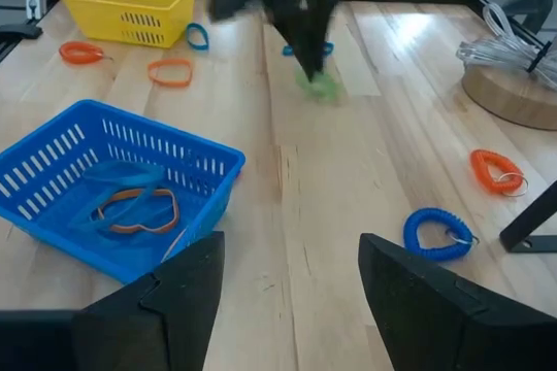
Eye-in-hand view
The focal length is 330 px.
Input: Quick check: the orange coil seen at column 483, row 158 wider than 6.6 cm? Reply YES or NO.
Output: NO
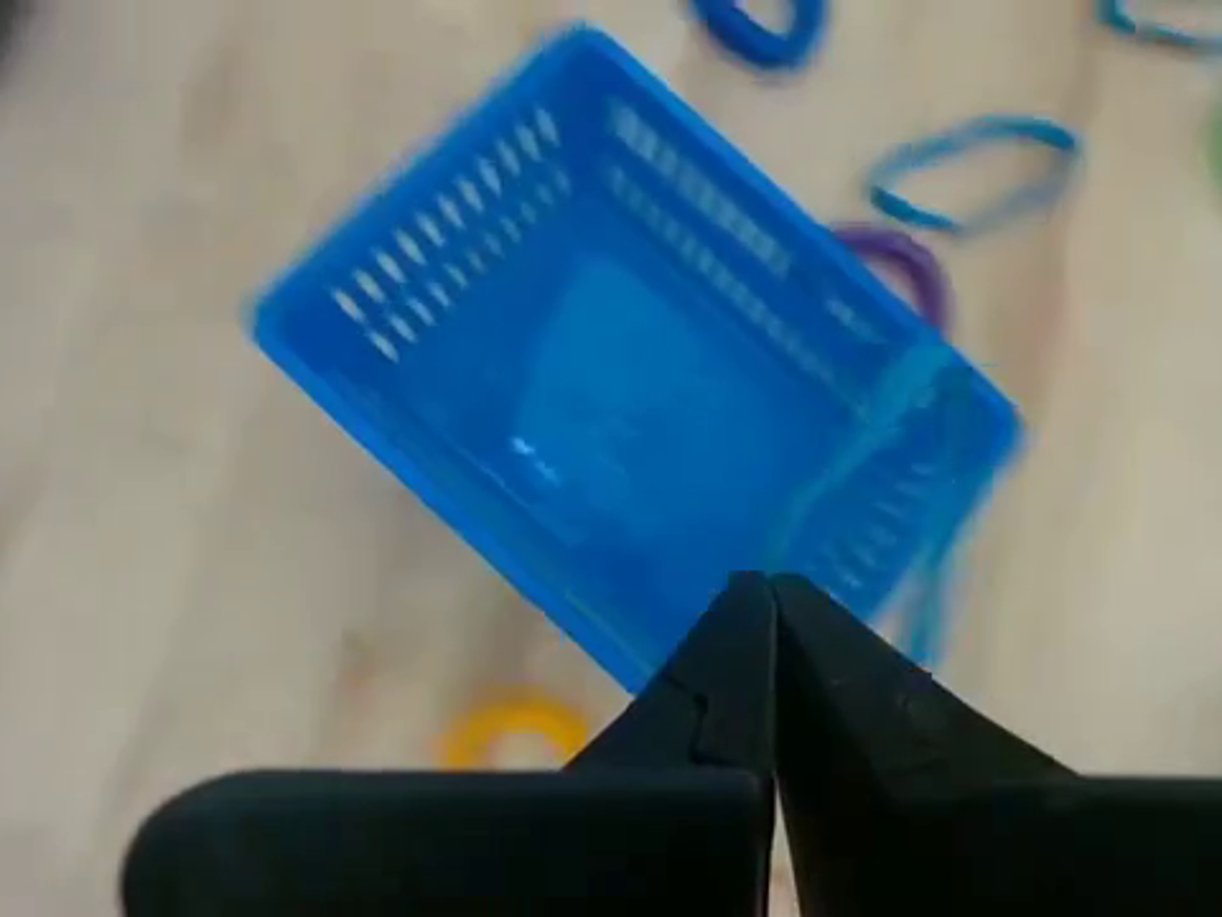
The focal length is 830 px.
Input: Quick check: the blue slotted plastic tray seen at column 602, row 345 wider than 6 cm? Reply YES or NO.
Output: YES
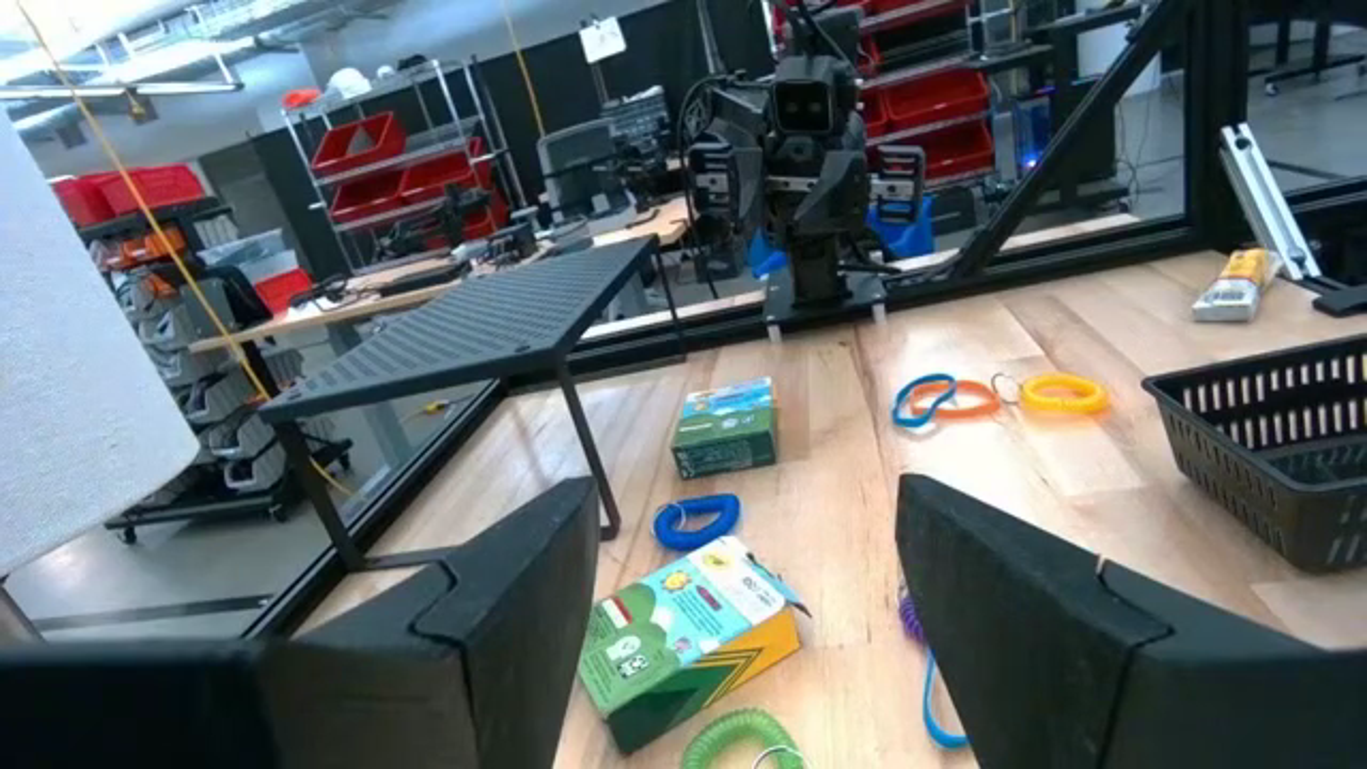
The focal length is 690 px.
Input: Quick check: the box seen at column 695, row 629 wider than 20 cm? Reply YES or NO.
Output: NO
